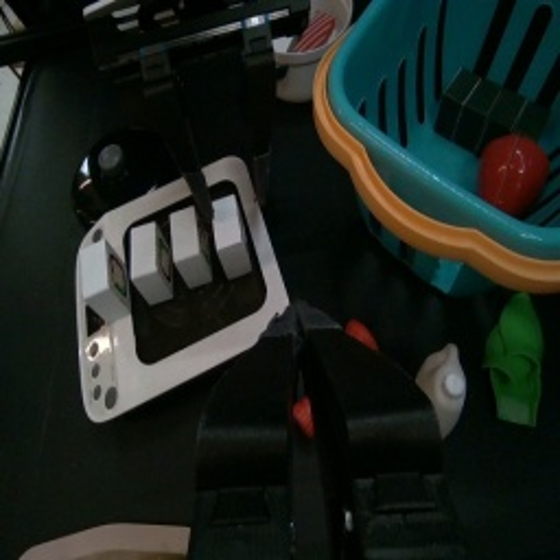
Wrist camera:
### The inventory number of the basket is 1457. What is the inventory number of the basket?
The inventory number of the basket is 1457.

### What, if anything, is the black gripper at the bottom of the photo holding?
The gripper does not appear to be holding anything.

### Can you measure the red ball at (x=508, y=165) to the spot at (x=152, y=40) (millimeters)? Tell me briefly.
Just about 269 millimeters.

### Could you tell me how far apart the tray at (x=106, y=331) and the spot at (x=464, y=125) really are (millimeters)? Tell me briefly.
Roughly 348 millimeters in a straight line.

### I'm trying to tell which is farther from the camera, the spot at (x=377, y=261) or the spot at (x=447, y=204). Tell me briefly.
The spot at (x=377, y=261) is more distant.

### Which of the tray at (x=106, y=331) and the spot at (x=14, y=285) is at the greater distance from the camera? Tell me briefly.
Looks like the spot at (x=14, y=285).

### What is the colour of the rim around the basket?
Orange

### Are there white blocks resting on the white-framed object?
Yes

